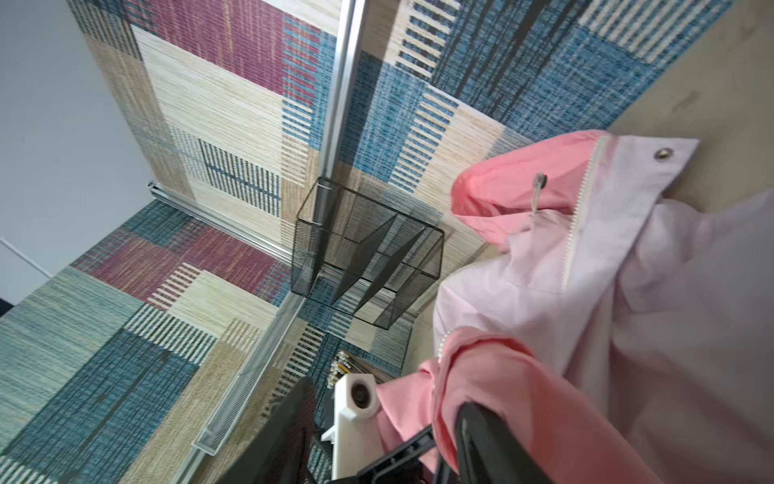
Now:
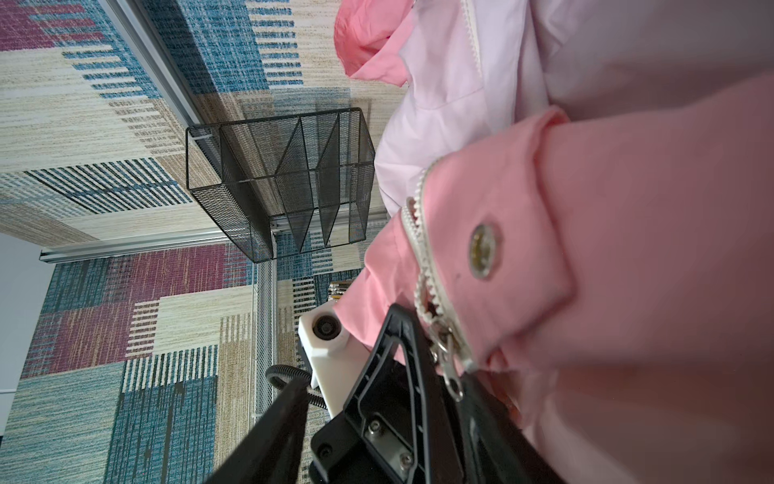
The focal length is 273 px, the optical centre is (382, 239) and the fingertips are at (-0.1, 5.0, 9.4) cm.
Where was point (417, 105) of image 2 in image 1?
[503, 274]
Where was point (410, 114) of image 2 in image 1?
[494, 275]
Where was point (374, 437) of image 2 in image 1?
out of view
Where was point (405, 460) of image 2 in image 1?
out of view
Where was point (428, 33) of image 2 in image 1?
[535, 239]
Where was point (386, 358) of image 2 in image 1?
[415, 458]
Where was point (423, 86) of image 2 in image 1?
[515, 267]
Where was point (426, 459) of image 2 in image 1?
out of view
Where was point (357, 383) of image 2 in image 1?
[380, 460]
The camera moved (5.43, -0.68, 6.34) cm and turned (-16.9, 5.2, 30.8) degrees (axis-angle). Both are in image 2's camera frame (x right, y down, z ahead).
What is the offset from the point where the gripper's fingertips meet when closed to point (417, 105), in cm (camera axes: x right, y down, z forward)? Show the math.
Same point in image 1: (503, 274)
Lens distortion: small
Corrected for the turn = (503, 274) rotated by (16.9, -5.2, -30.8) degrees = (459, 136)
Disparity in x = 459 − 417 = 42 px
Pixels from centre = 459 − 382 = 77 px
Depth = (focal length × move right − pixels from centre × move ahead) ÷ disparity = (273 × 5.43 − 77 × 6.34) ÷ 42 = (1482.39 − 488.18) ÷ 42 = 994.21 ÷ 42 = 23.7 cm
Right of the camera ≈ 3.0 cm
Down from the camera ≈ -10.8 cm
From the fingertips = (right, down, depth) − fingertips = (3.0, -10.8, 23.7) − (-0.1, 5.0, 9.4) = (3.1, -15.8, 14.3) cm
Between the fingers? no
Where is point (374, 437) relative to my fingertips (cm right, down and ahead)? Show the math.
Same point in image 1: out of view, so can't triangulate
Depth by eye ≈ 14.7 cm
Right of the camera ≈ -0.4 cm
Down from the camera ≈ 10.0 cm
From the fingertips = (right, down, depth) − fingertips = (-0.4, 10.0, 14.7) − (-0.1, 5.0, 9.4) = (-0.3, 5.0, 5.3) cm
Between the fingers? no
